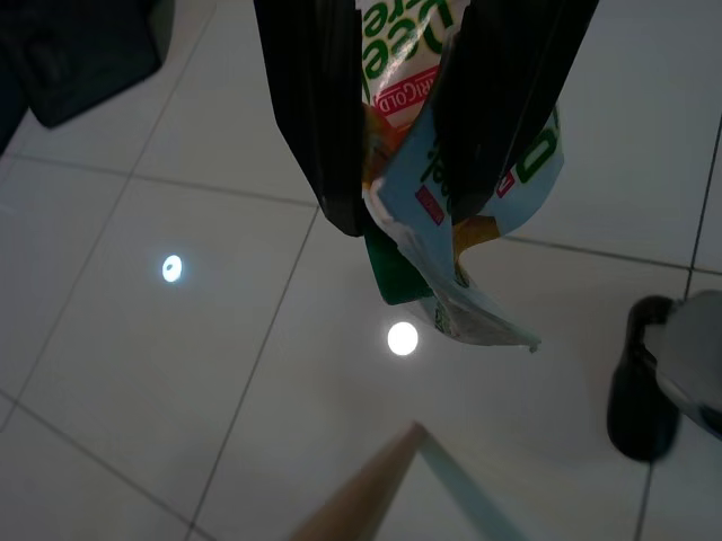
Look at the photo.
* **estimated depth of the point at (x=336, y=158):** 7cm.
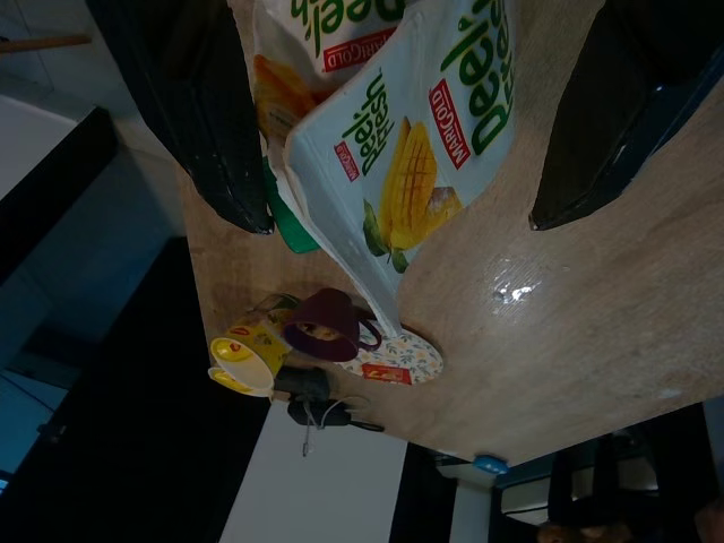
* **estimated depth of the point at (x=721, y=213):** 30cm.
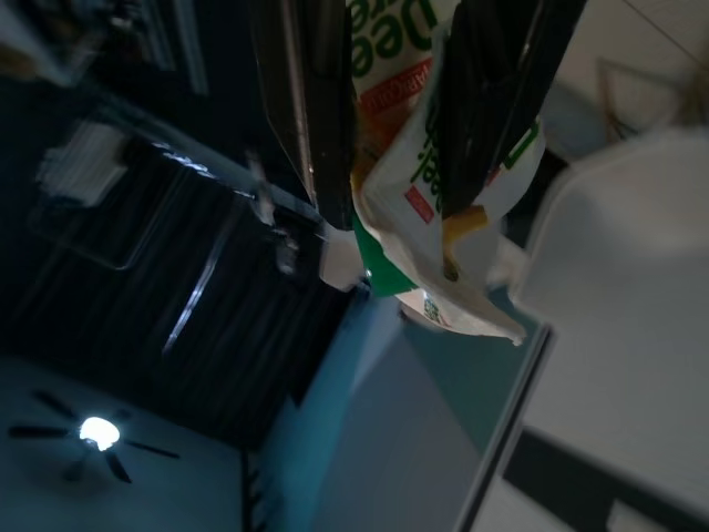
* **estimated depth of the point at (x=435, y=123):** 9cm.
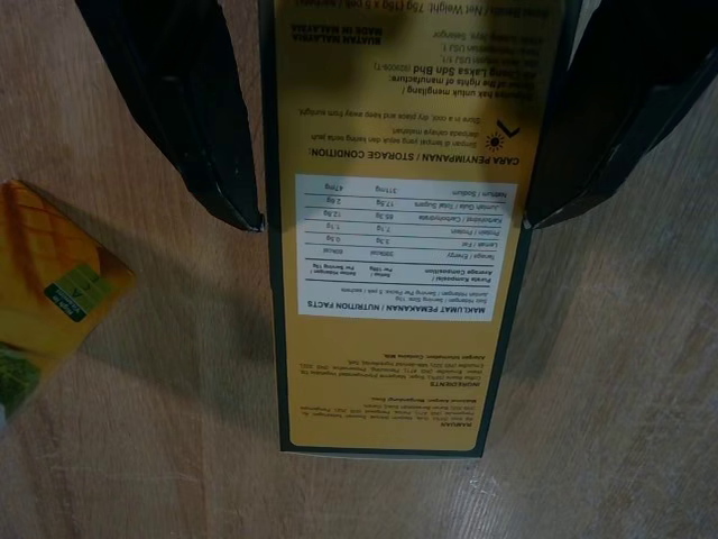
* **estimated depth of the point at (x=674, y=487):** 27cm.
